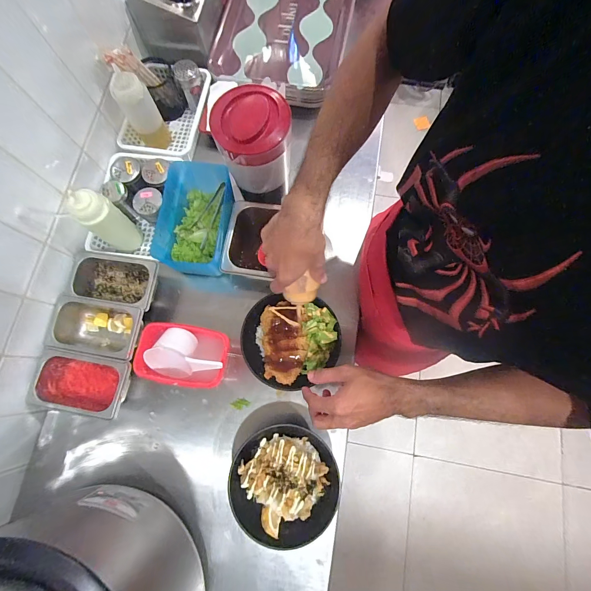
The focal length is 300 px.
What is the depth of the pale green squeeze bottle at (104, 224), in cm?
59.7
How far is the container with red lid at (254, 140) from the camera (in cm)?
57.4
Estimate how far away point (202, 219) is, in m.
0.643
